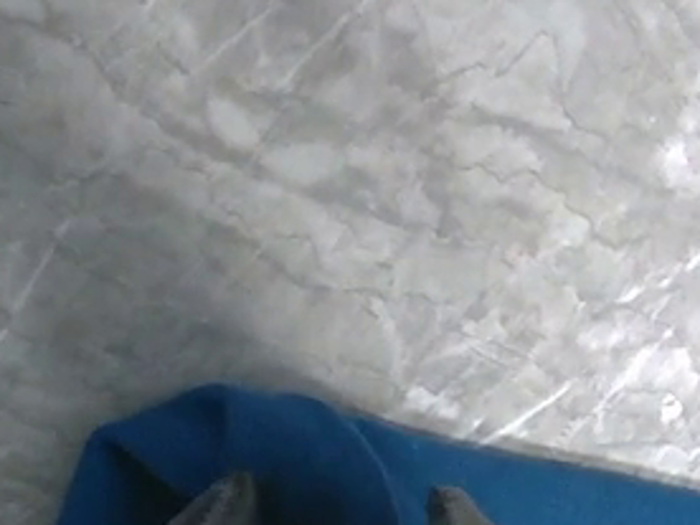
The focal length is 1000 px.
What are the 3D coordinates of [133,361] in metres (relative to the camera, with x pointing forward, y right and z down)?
(0.160, -0.035, 0.016)

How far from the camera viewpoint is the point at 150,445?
0.510 feet

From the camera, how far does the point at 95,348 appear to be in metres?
0.157

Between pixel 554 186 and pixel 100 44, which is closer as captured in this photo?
pixel 100 44

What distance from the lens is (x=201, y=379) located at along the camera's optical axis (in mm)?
167

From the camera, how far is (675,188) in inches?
7.96

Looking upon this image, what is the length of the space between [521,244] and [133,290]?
7.4cm

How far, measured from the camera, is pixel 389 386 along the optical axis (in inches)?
7.28

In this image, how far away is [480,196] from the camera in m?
0.181

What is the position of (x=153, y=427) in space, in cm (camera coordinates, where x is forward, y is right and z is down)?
(15.8, -3.1, 2.6)

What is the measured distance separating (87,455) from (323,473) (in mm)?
38

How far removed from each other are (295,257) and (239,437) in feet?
0.106

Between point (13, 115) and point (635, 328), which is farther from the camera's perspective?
point (635, 328)

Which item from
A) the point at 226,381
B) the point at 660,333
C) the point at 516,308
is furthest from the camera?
the point at 660,333

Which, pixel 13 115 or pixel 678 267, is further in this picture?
pixel 678 267

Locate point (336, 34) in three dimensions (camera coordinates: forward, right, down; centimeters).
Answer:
(15.9, -0.2, -3.5)

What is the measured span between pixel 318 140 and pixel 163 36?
3.0 centimetres

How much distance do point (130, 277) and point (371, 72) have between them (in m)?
0.050

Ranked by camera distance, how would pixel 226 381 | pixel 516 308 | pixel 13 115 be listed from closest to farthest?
1. pixel 13 115
2. pixel 226 381
3. pixel 516 308

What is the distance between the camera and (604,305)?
0.204 metres

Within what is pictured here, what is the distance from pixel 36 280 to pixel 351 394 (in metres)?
0.061

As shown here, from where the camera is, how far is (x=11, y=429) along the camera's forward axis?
0.154 metres

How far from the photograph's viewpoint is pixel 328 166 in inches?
6.51
